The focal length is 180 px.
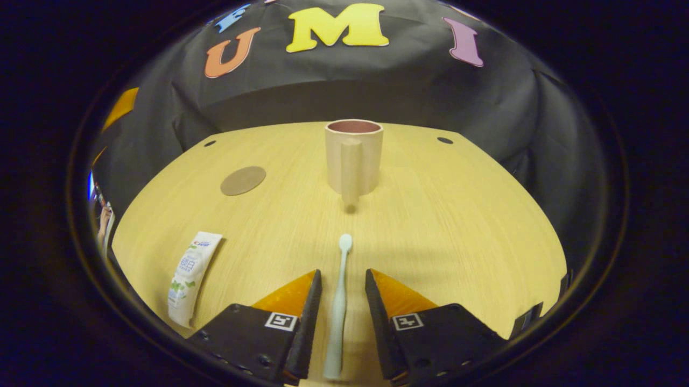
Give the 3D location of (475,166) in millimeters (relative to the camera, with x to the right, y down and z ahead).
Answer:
(320, -91, 332)

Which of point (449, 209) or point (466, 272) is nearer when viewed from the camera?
point (466, 272)

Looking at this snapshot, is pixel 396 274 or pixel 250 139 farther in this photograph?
pixel 250 139

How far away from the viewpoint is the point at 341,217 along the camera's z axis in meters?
0.214

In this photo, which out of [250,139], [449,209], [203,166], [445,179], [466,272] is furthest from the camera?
[250,139]

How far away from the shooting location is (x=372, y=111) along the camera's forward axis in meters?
0.531

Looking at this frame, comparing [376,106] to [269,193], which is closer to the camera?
[269,193]

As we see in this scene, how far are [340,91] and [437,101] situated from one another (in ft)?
1.133

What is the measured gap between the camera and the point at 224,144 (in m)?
0.463

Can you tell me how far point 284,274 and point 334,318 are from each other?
7.1 centimetres

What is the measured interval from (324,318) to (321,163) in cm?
28.4

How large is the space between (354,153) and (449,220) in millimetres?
164

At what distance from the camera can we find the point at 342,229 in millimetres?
199

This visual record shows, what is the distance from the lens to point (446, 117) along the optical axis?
496 mm

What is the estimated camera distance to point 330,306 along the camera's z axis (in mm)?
126

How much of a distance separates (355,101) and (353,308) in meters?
0.619

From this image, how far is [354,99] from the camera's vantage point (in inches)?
19.48

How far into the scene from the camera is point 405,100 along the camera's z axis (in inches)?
18.74

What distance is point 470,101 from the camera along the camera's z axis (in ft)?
1.326

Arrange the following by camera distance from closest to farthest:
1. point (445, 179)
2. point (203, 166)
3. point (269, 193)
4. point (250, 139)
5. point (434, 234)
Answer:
point (434, 234) < point (269, 193) < point (445, 179) < point (203, 166) < point (250, 139)

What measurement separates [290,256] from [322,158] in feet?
0.761

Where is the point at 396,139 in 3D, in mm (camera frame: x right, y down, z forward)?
(139, -184, 433)

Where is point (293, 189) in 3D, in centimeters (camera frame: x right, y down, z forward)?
(-8.2, -1.6, 25.8)
